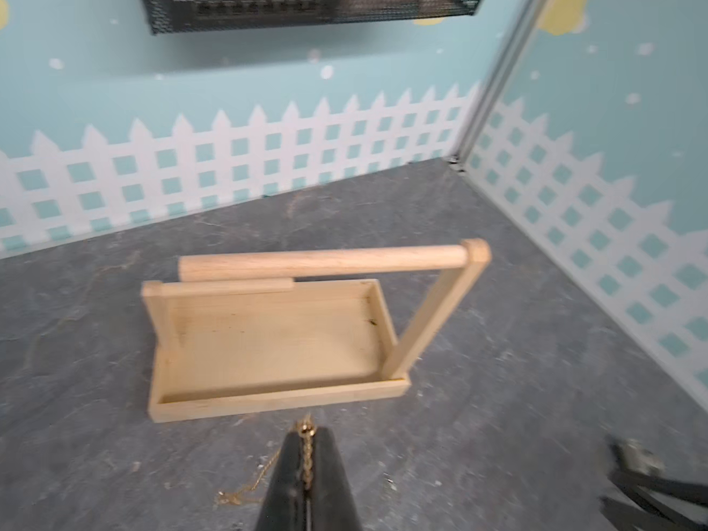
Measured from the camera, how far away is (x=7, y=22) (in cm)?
32.3

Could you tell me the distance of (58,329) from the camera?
41.4 centimetres

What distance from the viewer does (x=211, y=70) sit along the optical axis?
0.475m

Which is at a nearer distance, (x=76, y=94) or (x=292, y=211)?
(x=76, y=94)

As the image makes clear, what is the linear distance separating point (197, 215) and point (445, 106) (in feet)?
1.819

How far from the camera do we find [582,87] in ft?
2.229

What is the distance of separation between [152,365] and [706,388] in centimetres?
83.1

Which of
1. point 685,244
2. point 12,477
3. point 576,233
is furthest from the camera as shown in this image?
point 576,233

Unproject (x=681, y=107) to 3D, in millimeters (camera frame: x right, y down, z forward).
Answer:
(465, -216, 586)

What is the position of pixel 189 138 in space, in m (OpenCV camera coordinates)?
(-0.258, -0.186, 0.523)

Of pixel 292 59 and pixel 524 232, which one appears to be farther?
pixel 524 232

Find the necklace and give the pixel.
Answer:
[306,465]

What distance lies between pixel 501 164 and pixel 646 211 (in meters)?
0.272

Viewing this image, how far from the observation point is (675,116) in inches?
23.38

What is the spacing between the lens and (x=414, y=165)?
83.1 centimetres

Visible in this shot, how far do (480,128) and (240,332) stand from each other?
691mm

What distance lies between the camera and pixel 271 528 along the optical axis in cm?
6.4

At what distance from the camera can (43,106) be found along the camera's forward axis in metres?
0.389
